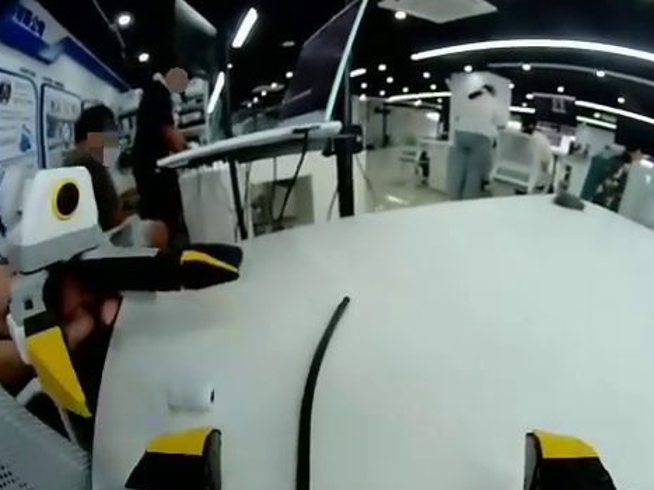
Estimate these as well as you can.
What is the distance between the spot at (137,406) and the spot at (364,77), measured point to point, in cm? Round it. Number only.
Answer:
622
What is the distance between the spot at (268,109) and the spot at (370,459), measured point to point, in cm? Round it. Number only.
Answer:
562
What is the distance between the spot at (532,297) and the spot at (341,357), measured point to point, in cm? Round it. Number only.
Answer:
20
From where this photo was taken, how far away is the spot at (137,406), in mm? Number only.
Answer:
152
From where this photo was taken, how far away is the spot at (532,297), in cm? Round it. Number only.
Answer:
23
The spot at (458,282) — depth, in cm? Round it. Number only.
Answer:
27
